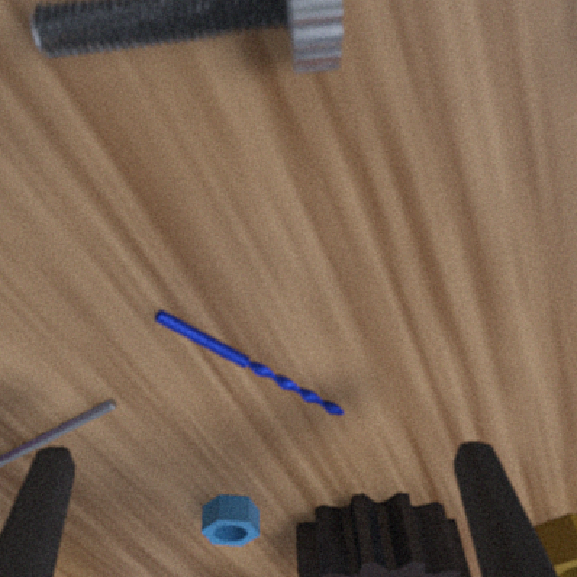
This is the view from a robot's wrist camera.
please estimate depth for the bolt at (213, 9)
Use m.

Approximately 0.080 m

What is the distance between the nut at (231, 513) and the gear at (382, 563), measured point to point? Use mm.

Approximately 46 mm

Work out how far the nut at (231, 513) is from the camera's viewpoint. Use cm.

Approximately 18.5 cm

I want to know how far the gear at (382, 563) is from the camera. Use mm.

Approximately 180 mm

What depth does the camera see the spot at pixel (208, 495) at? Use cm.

Approximately 19.0 cm

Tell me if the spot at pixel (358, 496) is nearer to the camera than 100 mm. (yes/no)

No

